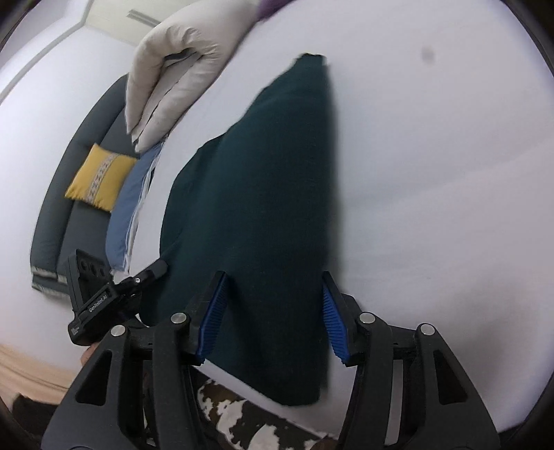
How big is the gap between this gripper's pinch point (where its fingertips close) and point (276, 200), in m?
0.05

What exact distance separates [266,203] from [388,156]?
0.10 meters

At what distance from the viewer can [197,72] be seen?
0.61m

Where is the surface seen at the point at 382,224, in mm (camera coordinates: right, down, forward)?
(71, 0, 129)

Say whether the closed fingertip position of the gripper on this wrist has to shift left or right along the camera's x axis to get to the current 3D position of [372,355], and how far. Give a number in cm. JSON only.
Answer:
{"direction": "right", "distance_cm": 3.0}

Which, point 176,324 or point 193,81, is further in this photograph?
point 193,81

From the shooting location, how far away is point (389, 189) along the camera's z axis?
131mm

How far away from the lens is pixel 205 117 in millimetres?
525

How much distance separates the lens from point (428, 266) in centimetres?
9.9

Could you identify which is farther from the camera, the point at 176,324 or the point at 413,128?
the point at 413,128

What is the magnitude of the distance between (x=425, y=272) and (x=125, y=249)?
3.367 feet

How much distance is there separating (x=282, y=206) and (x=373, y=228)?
0.06m

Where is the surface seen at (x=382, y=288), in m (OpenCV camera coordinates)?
(0.067, 0.040, 0.116)

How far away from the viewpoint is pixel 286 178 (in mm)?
142

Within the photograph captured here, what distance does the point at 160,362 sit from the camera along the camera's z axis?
0.164ft

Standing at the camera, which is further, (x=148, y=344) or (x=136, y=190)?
(x=136, y=190)

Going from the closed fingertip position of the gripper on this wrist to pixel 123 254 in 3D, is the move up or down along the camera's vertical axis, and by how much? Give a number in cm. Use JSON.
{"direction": "down", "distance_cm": 10.1}

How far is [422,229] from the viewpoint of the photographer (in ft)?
0.36

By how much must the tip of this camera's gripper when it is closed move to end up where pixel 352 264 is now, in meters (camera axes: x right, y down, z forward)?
(0.051, -0.009, 0.007)

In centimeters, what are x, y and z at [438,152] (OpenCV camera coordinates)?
(11.2, -4.8, 10.9)

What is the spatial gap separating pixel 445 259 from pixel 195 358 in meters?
0.13

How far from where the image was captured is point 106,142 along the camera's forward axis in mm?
1095

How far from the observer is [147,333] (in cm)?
6.4

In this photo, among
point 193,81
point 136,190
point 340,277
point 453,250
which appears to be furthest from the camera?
point 136,190

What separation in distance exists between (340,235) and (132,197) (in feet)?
3.43

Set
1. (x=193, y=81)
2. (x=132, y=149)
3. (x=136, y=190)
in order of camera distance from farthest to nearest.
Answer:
(x=132, y=149), (x=136, y=190), (x=193, y=81)

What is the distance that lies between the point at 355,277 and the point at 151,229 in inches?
24.52
